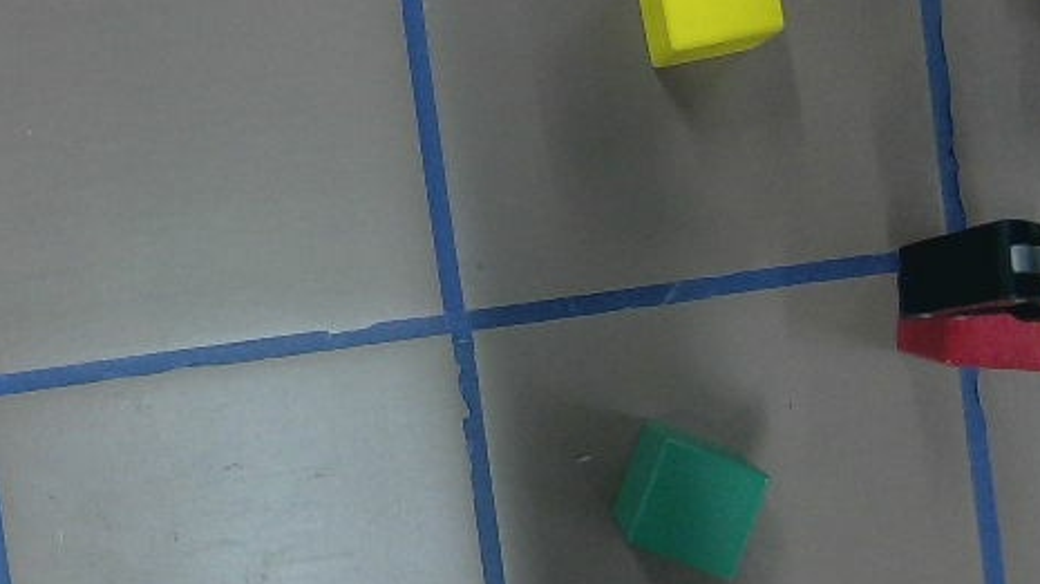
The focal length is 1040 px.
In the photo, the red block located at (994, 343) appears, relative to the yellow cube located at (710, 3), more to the right.
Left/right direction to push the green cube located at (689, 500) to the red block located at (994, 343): right.
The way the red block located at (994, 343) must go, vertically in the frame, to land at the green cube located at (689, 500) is down.
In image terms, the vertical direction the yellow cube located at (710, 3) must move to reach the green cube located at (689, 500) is down.
